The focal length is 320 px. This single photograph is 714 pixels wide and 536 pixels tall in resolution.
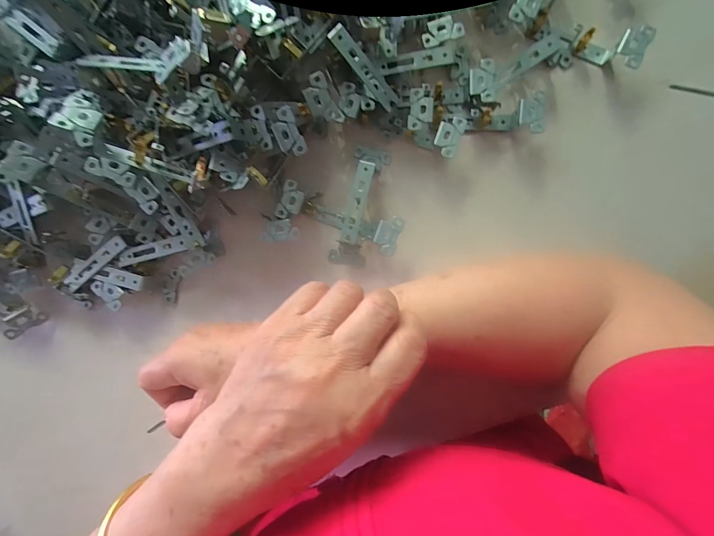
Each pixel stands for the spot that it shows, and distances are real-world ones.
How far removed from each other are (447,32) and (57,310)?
0.439 metres

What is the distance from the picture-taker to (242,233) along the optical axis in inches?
11.81

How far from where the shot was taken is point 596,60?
10.52 inches

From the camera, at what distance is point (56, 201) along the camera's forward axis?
28.3cm

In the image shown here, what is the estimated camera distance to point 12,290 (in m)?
0.312

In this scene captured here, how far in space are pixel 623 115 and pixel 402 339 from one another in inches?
10.80

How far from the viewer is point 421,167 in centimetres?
28.5

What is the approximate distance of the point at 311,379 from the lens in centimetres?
15.1

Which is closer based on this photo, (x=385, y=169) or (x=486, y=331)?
(x=486, y=331)

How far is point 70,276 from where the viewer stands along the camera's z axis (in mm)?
296

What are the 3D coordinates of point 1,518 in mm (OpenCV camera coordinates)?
(-367, 258, 335)

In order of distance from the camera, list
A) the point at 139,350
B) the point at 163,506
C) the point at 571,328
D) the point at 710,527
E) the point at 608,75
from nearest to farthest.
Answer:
1. the point at 710,527
2. the point at 163,506
3. the point at 571,328
4. the point at 608,75
5. the point at 139,350

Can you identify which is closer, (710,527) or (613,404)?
(710,527)

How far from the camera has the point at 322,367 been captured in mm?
154

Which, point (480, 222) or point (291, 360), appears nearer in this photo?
point (291, 360)

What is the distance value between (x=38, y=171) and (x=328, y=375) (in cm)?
28.8

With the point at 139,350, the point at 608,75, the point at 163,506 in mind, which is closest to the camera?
the point at 163,506

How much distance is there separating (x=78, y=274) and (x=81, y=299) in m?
0.032

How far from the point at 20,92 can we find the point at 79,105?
0.111 metres

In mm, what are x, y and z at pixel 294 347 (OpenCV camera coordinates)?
(-31, 40, 162)

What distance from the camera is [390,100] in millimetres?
255

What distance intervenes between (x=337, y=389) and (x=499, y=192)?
0.216 meters

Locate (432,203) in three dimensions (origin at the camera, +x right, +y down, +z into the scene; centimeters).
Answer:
(6.5, -5.6, 28.2)
